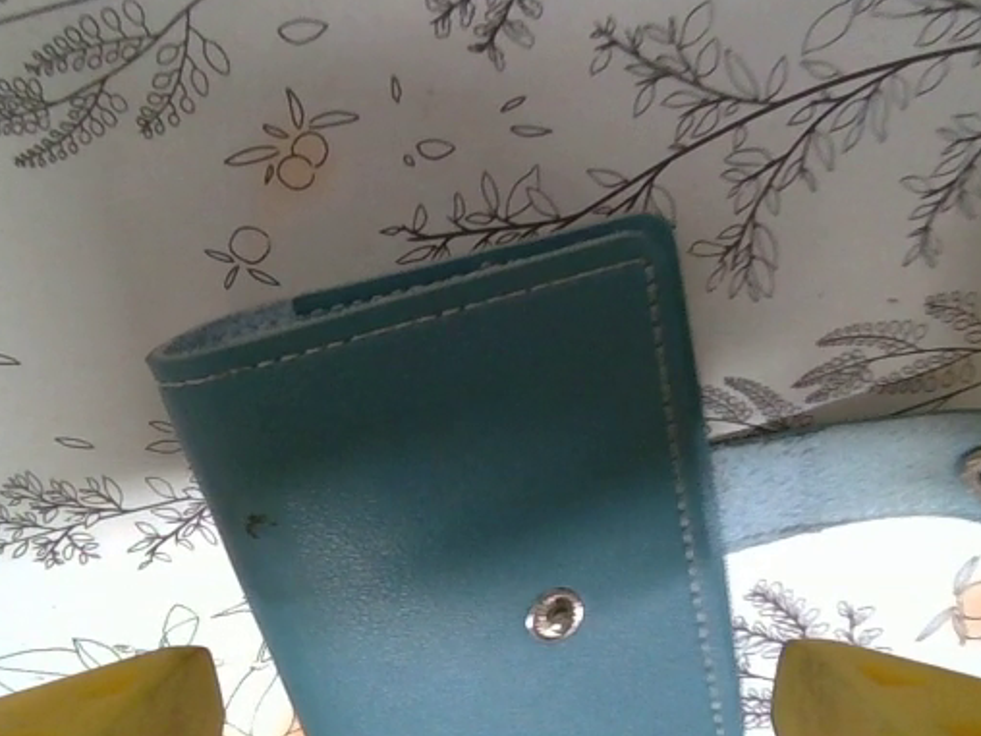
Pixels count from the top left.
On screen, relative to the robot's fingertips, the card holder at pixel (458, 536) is higher.
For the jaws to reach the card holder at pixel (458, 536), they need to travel 0.005 m to the left, 0.008 m up and 0.018 m forward.
